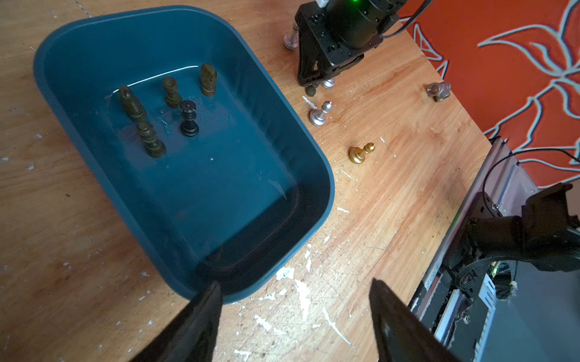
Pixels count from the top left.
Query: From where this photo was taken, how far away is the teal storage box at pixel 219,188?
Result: ~22.4 cm
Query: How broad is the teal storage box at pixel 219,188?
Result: ~16.6 cm
